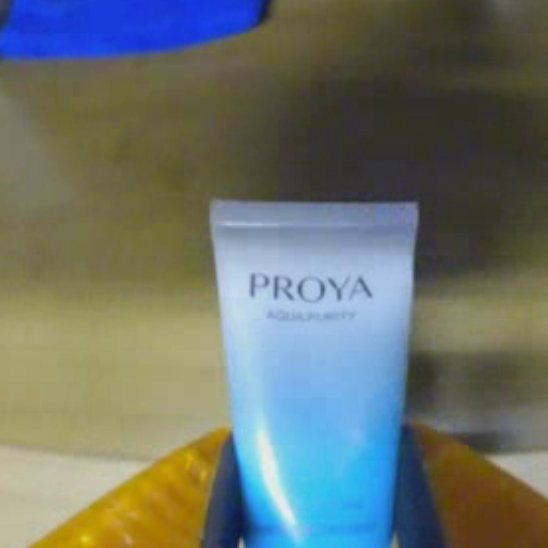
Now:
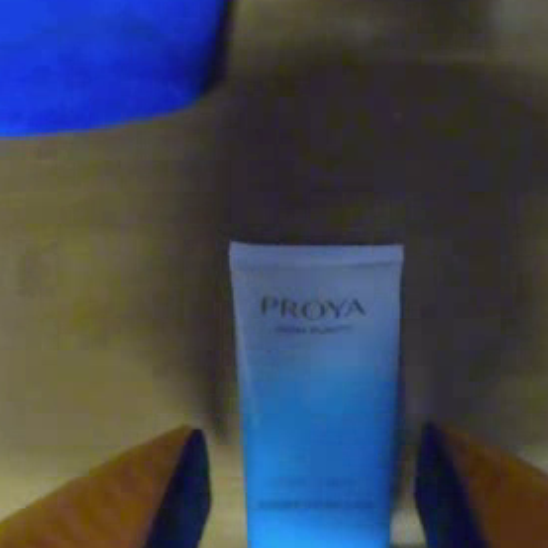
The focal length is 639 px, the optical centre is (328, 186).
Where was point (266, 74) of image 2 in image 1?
[306, 15]
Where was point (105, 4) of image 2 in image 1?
out of view
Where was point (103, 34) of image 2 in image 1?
out of view
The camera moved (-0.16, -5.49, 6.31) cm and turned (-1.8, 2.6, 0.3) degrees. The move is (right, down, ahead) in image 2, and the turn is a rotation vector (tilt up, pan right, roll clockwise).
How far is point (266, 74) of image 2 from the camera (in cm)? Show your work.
Same point in image 1: (306, 15)
Lens distortion: too large to triangulate
Estimated depth ≈ 21.3 cm
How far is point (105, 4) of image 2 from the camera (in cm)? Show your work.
Same point in image 1: out of view, so can't triangulate
Estimated depth ≈ 21.8 cm
